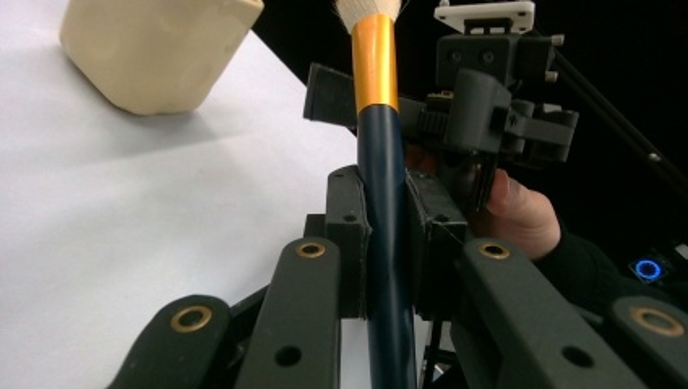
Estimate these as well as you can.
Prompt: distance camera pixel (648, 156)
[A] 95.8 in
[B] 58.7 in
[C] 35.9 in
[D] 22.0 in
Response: C

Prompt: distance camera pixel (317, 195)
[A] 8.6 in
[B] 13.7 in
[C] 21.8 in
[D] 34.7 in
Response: B

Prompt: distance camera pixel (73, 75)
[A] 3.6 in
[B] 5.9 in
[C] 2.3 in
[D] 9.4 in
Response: D

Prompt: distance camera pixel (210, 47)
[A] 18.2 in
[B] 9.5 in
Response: B

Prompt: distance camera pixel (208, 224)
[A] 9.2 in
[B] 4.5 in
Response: A

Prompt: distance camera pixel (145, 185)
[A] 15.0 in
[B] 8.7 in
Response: B

